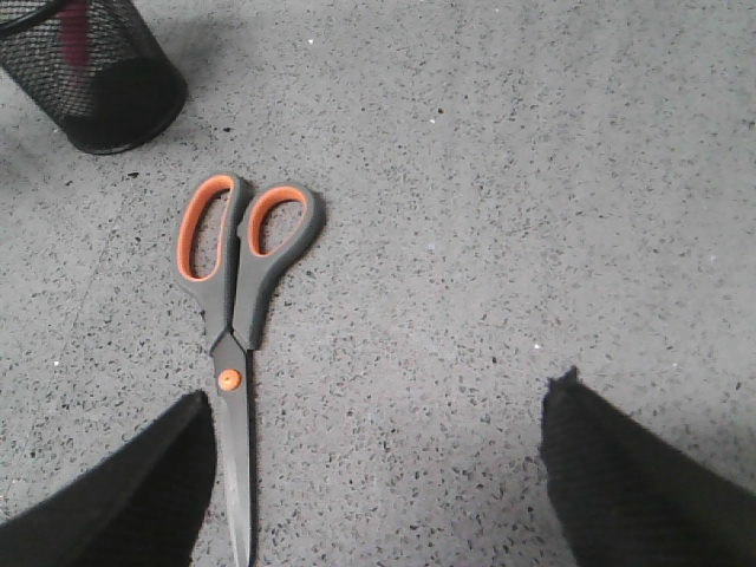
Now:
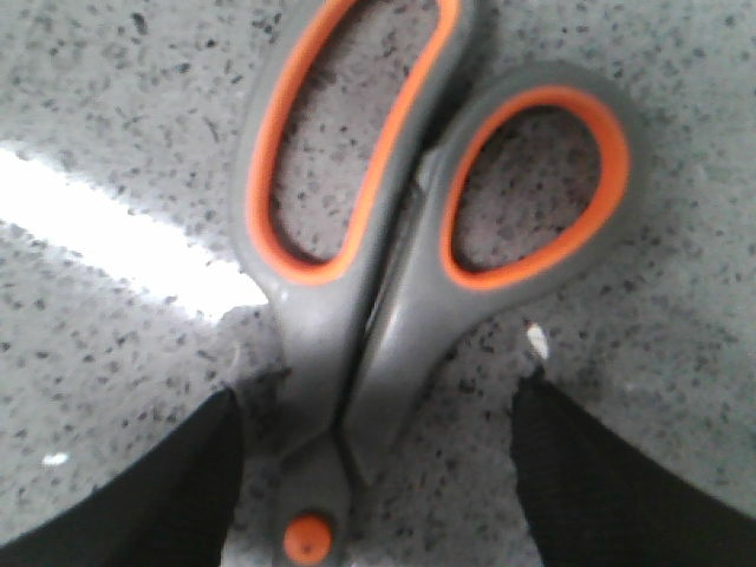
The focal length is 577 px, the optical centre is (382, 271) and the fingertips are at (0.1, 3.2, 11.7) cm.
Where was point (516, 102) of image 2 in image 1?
[264, 198]
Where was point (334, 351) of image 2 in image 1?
[220, 298]
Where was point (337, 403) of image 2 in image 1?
[226, 317]
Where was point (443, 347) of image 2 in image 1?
[261, 279]
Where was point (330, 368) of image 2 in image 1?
[220, 306]
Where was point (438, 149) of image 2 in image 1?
[242, 221]
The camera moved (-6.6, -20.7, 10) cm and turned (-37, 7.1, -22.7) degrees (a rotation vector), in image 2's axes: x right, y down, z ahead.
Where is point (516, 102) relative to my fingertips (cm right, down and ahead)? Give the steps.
Same point in image 1: (264, 198)
Lens distortion: small
With the camera's turn undone = (264, 198) rotated by (37, -7.1, 22.7) degrees = (273, -383)
Disparity in y = -383 - 102 = -485 px
Pixels from centre = -383 - 271 = -654 px
Depth = (focal length * move down - pixels from centre * move ahead) / disparity = (577 * (-20.7) - (-654) * 10) / (-485) = (-11943.9 - (-6540)) / (-485) = -5403.9 / (-485) = 11.1 cm
Right of the camera = (x - centre x) * depth / focal length = (516 - 382) * 11.1 / 577 = 2.6 cm
Down from the camera = (y - centre y) * depth / focal length = (102 - 271) * 11.1 / 577 = -3.3 cm
From the fingertips = (right, down, depth) - fingertips = (2.6, -3.3, 11.1) - (0.1, 3.2, 11.7) = (2.5, -6.5, -0.6) cm
Is that point where the fingertips would close? no
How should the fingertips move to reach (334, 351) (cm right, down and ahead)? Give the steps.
Same point in image 1: (220, 298)
Lens distortion: small
With the camera's turn undone = (220, 298) rotated by (37, -7.1, 22.7) degrees = (178, -236)
Disparity in y = -236 - 351 = -587 px
Pixels from centre = -236 - 271 = -507 px
Depth = (focal length * move down - pixels from centre * move ahead) / disparity = (577 * (-20.7) - (-507) * 10) / (-587) = (-11943.9 - (-5070)) / (-587) = -6873.9 / (-587) = 11.7 cm
Right of the camera = (x - centre x) * depth / focal length = (334 - 382) * 11.7 / 577 = -1.0 cm
Down from the camera = (y - centre y) * depth / focal length = (351 - 271) * 11.7 / 577 = 1.6 cm
From the fingertips = (right, down, depth) - fingertips = (-1.0, 1.6, 11.7) - (0.1, 3.2, 11.7) = (-1.1, -1.6, 0.0) cm
Is that point where the fingertips would close? maybe
